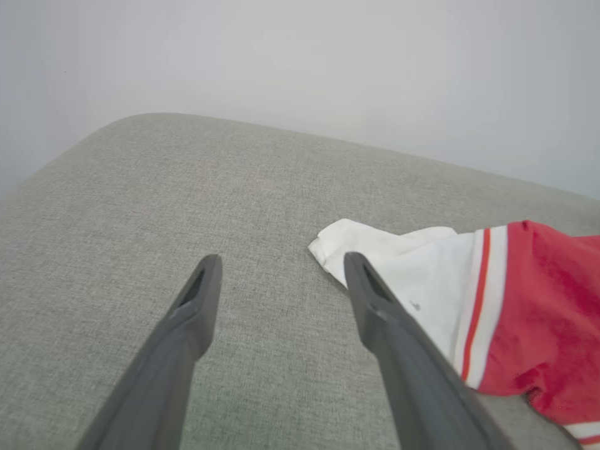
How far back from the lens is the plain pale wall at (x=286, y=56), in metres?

0.455

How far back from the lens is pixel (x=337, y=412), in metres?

0.157

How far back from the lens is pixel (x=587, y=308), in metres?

0.174

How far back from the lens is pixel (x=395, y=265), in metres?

0.202

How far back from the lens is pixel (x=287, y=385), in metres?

0.162

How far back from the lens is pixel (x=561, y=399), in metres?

0.164

